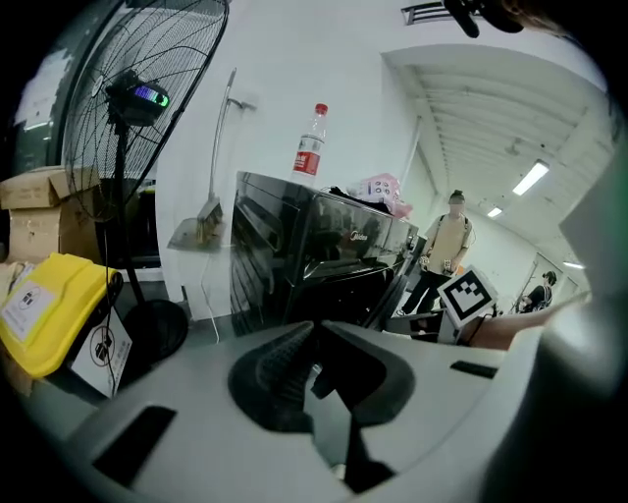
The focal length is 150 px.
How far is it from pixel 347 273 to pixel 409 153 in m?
2.289

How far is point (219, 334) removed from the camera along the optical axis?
715 millimetres

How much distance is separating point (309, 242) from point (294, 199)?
63 millimetres

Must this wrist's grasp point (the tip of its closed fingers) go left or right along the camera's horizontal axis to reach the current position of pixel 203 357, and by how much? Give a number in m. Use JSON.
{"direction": "left", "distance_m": 0.062}

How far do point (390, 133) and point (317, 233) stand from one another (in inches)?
69.68

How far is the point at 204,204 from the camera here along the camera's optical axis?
0.573 meters

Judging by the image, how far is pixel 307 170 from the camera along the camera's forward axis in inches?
13.82

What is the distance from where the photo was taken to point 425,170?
2.526 meters

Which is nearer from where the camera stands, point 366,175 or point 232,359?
point 232,359

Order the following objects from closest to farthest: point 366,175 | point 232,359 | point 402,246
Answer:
1. point 232,359
2. point 402,246
3. point 366,175

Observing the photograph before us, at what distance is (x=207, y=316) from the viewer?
29.41 inches

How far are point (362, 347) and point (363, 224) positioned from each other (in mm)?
207

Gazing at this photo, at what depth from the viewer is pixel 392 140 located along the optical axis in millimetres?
1285

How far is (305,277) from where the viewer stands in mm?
218

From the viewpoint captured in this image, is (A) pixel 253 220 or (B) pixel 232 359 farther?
(A) pixel 253 220

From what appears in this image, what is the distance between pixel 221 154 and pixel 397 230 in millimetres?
812

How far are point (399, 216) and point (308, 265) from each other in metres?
0.512

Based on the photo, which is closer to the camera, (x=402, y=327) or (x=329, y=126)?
(x=402, y=327)

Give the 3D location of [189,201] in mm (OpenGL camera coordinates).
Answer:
(-603, 241, -570)

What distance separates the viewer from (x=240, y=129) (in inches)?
22.03

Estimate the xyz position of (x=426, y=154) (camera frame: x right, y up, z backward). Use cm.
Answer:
(215.7, 187.6, -214.9)

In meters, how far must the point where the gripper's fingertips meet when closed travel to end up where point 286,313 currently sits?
0.145

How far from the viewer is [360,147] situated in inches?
42.76

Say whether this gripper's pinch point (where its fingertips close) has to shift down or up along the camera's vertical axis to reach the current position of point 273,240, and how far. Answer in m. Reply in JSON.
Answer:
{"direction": "up", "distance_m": 0.073}

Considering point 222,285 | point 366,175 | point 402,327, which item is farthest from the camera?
point 366,175

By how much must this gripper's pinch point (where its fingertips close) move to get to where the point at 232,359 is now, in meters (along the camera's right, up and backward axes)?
(-0.047, 0.003, 0.055)

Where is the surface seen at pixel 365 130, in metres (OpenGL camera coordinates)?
(0.434, 1.039, -1.017)
